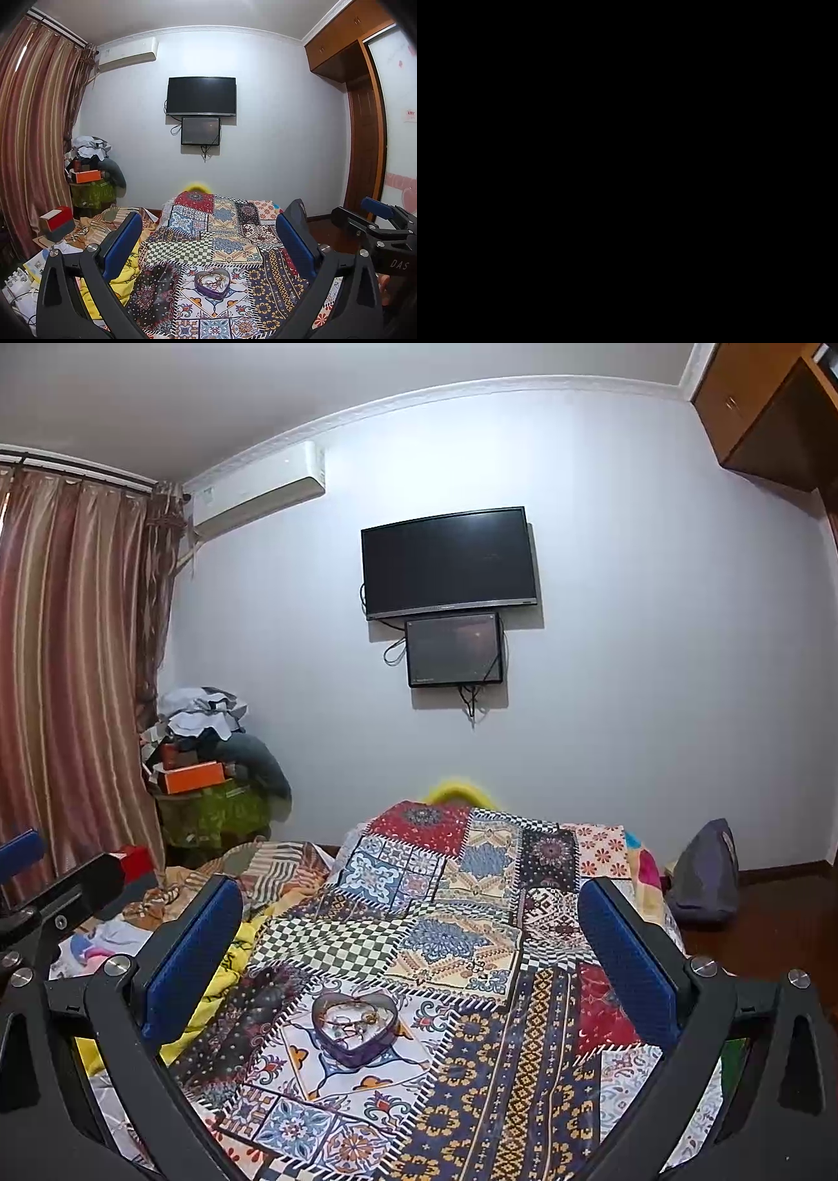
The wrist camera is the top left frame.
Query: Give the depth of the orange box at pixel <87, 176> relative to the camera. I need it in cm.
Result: 122.4 cm.
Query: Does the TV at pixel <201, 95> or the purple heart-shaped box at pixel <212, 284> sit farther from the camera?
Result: The TV.
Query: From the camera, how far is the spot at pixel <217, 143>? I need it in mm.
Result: 1579 mm.
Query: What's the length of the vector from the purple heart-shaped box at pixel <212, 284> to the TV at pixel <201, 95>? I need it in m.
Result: 1.567 m.
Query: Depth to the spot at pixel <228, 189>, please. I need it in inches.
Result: 67.5 in.
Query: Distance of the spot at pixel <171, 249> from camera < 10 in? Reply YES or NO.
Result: NO.
